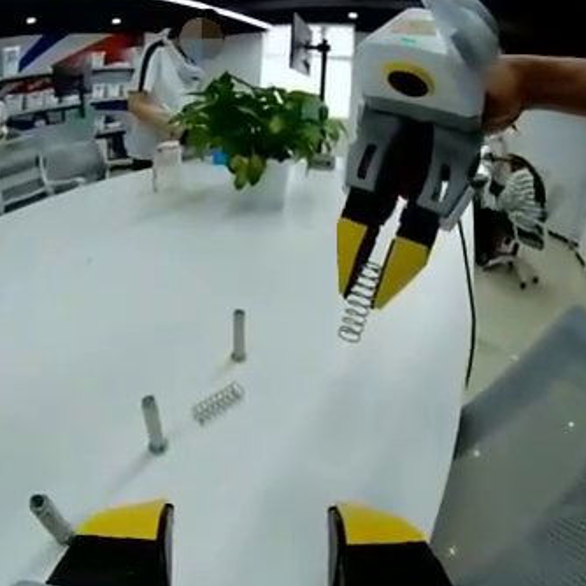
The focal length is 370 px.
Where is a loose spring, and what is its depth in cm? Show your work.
Location: (218, 404)
Opposite edges: (193, 418), (241, 388)
Apparent size = √((241 - 193)² + (418 - 388)²) = 57 px
Actual size ≈ 5.5 cm
Depth = focal length · actual size / apparent size = 370 · 5.5 / 57 = 35.7 cm
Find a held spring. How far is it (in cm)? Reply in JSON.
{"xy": [358, 307], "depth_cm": 23.4}
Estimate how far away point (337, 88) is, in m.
4.496
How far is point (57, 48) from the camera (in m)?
3.711
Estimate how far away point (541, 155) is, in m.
3.228
